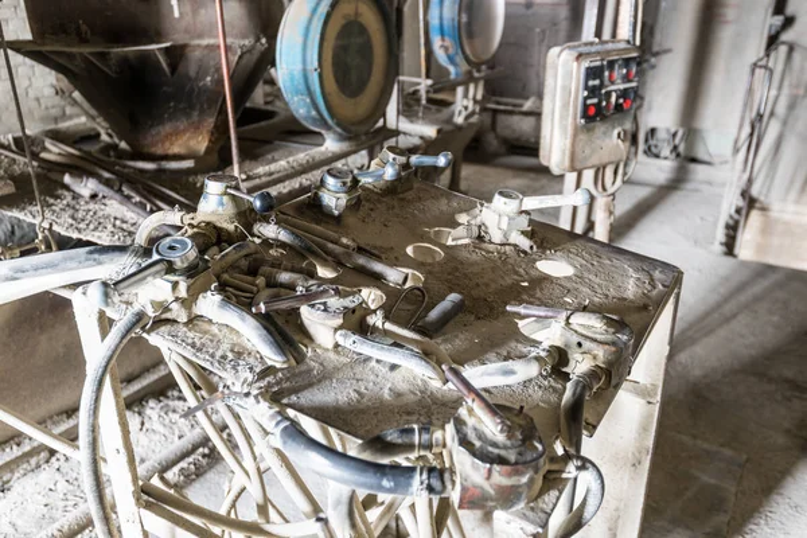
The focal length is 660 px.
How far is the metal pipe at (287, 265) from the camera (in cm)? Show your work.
Edge pixels: (251, 265), (314, 269)
Real span ≈ 9.5 cm
Span in the image = √((314 − 251)² + (269 − 265)²) = 63 px
Depth = focal length × real span ÷ span in the image = 660 × 9.5 ÷ 63 = 99.5 cm
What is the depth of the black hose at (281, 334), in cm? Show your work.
Edge pixels: (267, 313), (304, 361)
Real span ≈ 7.8 cm
Span in the image = √((304 − 267)² + (361 − 313)²) = 61 px
Depth = focal length × real span ÷ span in the image = 660 × 7.8 ÷ 61 = 84.4 cm
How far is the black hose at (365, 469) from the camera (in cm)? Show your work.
Edge pixels: (275, 436), (446, 492)
Real span ≈ 17.7 cm
Span in the image = √((446 − 275)² + (492 − 436)²) = 180 px
Depth = focal length × real span ÷ span in the image = 660 × 17.7 ÷ 180 = 64.9 cm
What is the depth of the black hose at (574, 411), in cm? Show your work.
Edge pixels: (578, 376), (567, 452)
Real span ≈ 8.8 cm
Span in the image = √((578 − 567)² + (452 − 376)²) = 77 px
Depth = focal length × real span ÷ span in the image = 660 × 8.8 ÷ 77 = 75.4 cm
